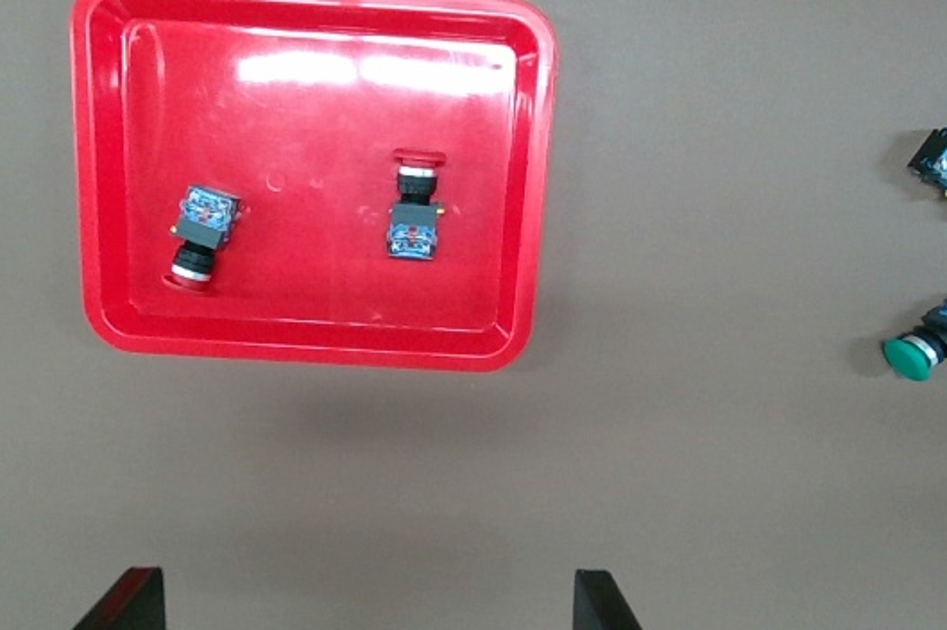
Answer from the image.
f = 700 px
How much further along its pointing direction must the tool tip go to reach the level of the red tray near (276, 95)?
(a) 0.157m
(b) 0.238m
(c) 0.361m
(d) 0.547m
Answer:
(c) 0.361m
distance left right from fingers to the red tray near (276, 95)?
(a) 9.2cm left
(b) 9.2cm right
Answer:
(a) 9.2cm left
